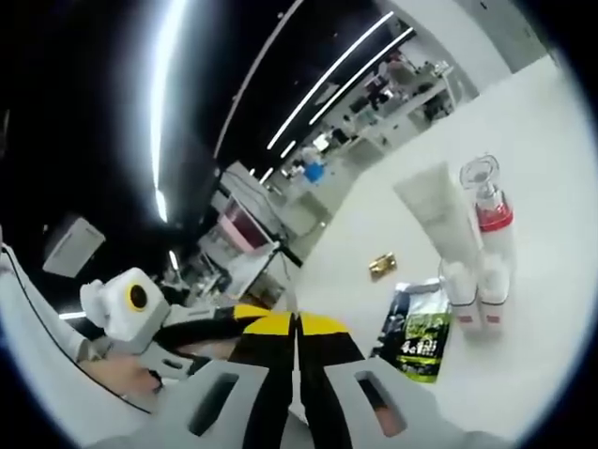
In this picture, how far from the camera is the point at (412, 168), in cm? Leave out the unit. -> 63.6
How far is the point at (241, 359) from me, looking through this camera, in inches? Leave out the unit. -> 2.4
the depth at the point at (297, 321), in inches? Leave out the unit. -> 4.0
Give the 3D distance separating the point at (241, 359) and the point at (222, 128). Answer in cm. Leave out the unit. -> 393.3
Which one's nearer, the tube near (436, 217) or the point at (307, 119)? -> tube near (436, 217)
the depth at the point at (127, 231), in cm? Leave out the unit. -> 268.1
